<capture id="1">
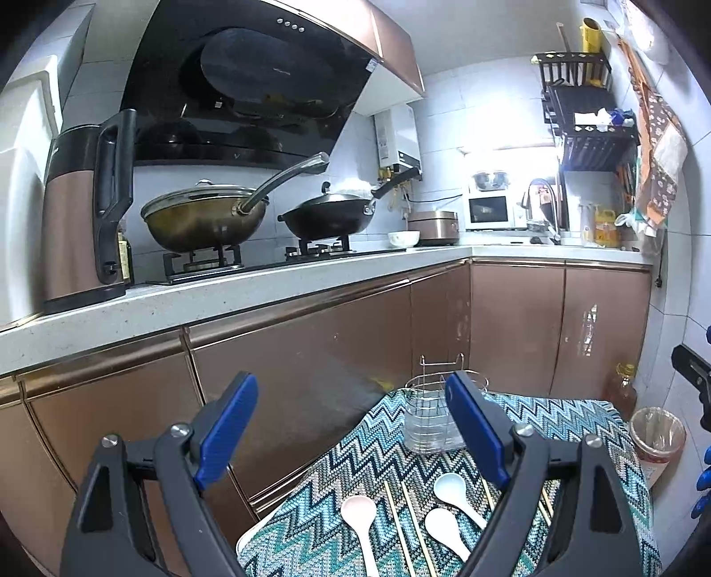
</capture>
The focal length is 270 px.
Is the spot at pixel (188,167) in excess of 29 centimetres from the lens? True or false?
True.
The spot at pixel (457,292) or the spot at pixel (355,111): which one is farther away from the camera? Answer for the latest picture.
The spot at pixel (355,111).
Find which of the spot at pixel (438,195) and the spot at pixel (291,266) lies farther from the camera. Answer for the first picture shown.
The spot at pixel (438,195).
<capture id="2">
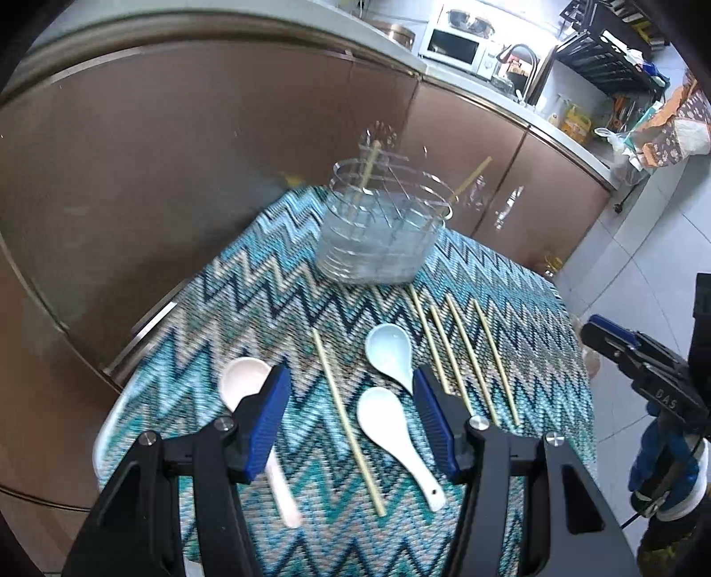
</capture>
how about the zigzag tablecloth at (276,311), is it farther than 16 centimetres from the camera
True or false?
True.
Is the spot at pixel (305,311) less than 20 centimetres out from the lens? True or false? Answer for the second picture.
False.
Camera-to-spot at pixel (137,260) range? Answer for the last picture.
22.4 centimetres.
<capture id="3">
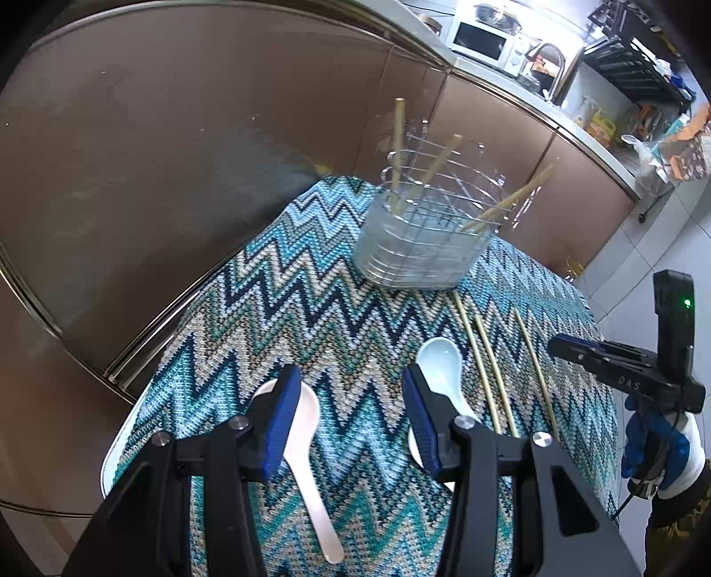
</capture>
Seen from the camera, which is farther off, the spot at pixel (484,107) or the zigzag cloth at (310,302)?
The spot at pixel (484,107).
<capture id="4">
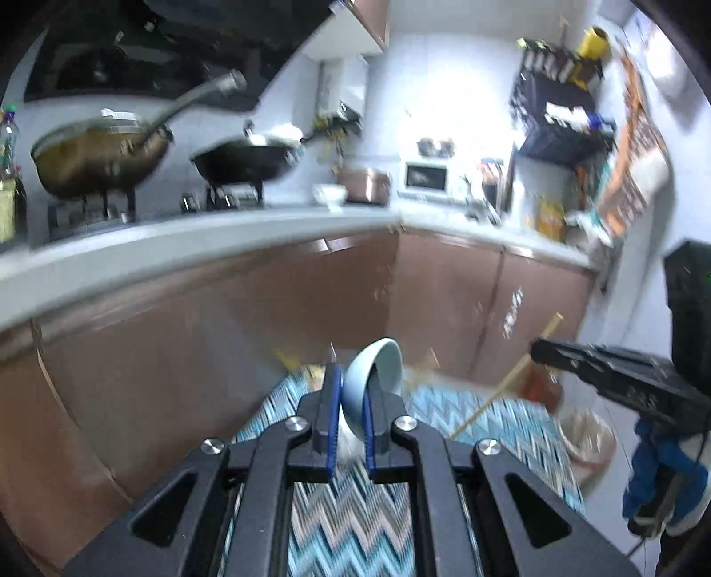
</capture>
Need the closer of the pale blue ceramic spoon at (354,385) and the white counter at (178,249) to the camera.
The pale blue ceramic spoon.
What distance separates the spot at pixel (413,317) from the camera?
120.1 centimetres.
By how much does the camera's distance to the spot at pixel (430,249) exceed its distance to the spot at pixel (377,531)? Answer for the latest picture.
82.7 centimetres.
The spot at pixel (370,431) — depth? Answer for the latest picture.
7.5 centimetres.
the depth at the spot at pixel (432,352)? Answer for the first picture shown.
86.5 centimetres.
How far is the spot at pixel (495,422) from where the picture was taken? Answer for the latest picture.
45.6 centimetres.
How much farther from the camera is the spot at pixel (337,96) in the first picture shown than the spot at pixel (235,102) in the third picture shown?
64.1 centimetres.
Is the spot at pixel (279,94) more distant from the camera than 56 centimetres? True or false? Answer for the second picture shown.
False.
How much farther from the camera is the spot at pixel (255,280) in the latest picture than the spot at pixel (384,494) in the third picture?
24.7 centimetres.
